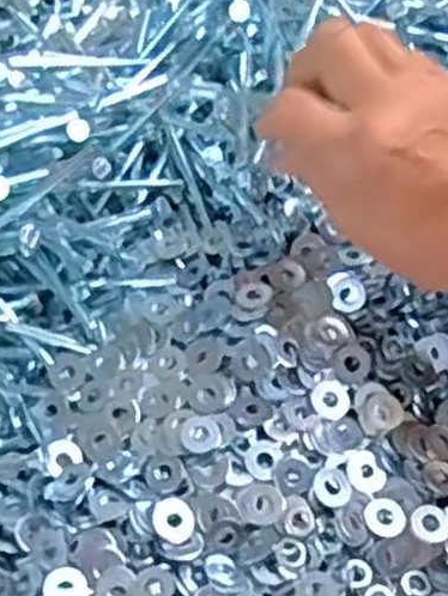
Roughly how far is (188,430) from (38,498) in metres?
0.08

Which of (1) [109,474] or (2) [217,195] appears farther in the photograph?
(2) [217,195]

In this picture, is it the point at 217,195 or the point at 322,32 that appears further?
the point at 217,195

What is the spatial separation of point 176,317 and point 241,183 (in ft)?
0.30

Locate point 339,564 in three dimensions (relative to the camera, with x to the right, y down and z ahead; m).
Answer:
(0.052, 0.120, 0.400)

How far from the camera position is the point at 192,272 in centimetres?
48.7

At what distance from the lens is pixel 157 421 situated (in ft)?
1.40

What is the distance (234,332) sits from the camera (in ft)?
1.47

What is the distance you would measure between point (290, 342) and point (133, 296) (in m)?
0.09

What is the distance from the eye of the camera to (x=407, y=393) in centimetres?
44.5

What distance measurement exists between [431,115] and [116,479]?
0.21 meters

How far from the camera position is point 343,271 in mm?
469

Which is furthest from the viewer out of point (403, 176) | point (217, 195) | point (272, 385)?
point (217, 195)

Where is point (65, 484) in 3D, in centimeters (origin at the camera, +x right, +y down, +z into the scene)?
(-7.5, 8.8, 42.3)

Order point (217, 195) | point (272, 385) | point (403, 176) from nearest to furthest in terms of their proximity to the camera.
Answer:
point (403, 176)
point (272, 385)
point (217, 195)

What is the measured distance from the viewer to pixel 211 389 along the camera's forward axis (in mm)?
430

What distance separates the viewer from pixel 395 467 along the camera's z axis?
42.3 centimetres

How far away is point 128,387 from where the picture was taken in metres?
0.44

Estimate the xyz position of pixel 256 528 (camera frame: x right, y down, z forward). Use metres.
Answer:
(0.015, 0.104, 0.403)

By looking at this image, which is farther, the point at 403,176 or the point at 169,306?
the point at 169,306

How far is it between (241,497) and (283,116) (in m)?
0.17

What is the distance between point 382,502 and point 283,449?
0.05 metres

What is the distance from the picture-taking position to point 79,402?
1.448 ft
